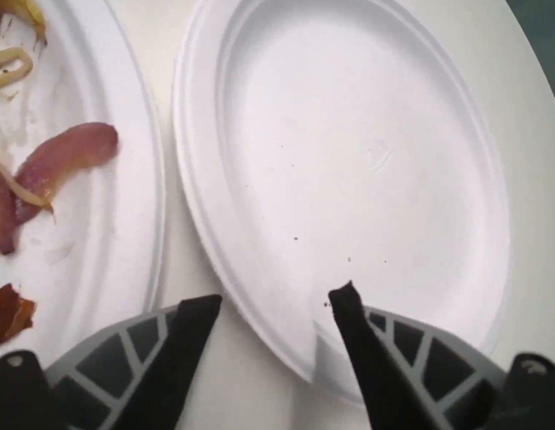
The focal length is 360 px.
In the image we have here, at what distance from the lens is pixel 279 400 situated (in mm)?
140

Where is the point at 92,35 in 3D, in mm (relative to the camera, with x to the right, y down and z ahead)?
(-60, -58, 104)

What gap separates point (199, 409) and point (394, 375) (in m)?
0.076

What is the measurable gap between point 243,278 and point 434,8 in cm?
32.7

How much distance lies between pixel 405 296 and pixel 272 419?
0.331 feet

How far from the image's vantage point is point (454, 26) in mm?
324

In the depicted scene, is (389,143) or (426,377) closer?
(426,377)

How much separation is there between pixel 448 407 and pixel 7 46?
0.164 metres

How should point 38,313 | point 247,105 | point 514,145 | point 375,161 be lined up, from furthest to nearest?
point 514,145 → point 375,161 → point 247,105 → point 38,313

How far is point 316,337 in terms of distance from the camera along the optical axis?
0.451 feet

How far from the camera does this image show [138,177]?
0.103 m

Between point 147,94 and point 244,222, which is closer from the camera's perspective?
point 147,94

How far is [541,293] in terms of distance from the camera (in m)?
0.308

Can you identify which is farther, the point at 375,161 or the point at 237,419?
the point at 375,161

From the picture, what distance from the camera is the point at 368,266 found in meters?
0.183

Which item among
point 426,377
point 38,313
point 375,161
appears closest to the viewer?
point 426,377

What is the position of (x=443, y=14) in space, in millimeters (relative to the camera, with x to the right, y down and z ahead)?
(161, -195, 316)

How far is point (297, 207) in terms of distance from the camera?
16.5 cm

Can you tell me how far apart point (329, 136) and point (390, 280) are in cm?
8.6

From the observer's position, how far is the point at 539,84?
0.462 meters

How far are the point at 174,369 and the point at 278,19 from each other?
178mm

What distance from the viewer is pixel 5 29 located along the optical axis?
10.4cm

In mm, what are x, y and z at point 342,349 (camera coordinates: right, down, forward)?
(28, 57, 148)
